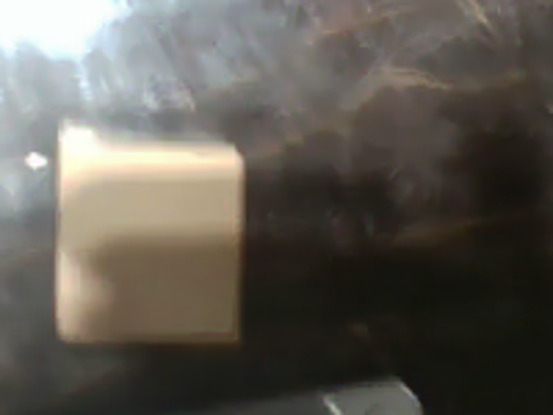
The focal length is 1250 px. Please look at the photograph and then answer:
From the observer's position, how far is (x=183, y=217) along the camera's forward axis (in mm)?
330

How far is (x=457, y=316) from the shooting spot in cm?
39.5

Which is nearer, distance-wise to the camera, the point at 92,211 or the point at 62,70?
the point at 92,211

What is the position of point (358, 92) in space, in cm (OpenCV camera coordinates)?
(2.4, -3.5, 38.2)

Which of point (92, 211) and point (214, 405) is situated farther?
point (214, 405)

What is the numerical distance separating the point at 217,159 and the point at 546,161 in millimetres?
116

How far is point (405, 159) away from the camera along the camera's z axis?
1.269 ft

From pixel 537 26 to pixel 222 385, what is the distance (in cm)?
14.4

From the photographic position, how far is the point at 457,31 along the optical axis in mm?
385

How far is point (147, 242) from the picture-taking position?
32.9 centimetres

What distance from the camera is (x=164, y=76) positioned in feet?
1.222

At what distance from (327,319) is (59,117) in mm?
102

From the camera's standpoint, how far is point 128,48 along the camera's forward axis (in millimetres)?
370

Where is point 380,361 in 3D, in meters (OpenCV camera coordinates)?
(0.031, 0.047, 0.392)

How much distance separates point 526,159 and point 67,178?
0.146 metres

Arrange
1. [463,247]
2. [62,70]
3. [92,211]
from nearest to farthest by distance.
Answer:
[92,211]
[62,70]
[463,247]

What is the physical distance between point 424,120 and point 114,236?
0.110 metres

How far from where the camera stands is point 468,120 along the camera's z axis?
1.276 ft

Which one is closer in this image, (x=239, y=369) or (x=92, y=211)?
(x=92, y=211)

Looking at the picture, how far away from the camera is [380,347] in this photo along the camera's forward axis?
1.285 ft

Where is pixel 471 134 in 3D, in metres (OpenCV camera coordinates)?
(0.058, -0.022, 0.389)

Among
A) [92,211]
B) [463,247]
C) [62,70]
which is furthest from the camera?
[463,247]

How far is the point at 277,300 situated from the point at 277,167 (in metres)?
0.041
